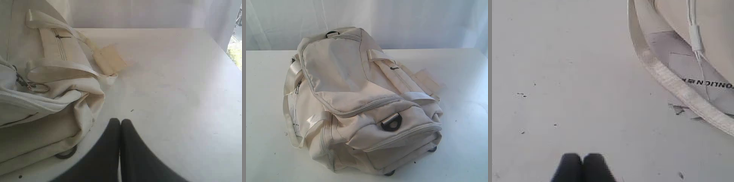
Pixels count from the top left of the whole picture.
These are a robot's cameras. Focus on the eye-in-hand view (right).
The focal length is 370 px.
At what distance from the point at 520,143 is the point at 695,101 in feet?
0.463

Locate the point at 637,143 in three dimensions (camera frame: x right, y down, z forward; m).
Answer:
(0.018, 0.040, 0.290)

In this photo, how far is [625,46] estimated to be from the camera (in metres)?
0.369

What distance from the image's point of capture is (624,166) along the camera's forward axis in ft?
0.901

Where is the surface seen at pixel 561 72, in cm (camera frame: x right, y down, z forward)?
(-4.8, -1.7, 34.3)

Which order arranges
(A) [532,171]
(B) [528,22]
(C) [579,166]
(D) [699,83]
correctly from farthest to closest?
(B) [528,22]
(D) [699,83]
(A) [532,171]
(C) [579,166]

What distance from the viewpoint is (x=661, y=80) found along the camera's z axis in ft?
1.040

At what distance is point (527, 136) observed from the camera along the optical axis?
290 millimetres

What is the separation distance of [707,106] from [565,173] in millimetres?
211

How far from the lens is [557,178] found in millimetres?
97

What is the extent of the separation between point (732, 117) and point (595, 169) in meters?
0.223

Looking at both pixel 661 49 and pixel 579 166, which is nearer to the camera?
pixel 579 166

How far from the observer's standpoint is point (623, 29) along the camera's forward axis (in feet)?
1.281

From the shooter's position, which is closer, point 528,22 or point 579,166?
point 579,166

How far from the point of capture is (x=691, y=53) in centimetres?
34.0

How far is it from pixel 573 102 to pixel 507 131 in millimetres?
61

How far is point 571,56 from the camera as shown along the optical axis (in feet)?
1.178
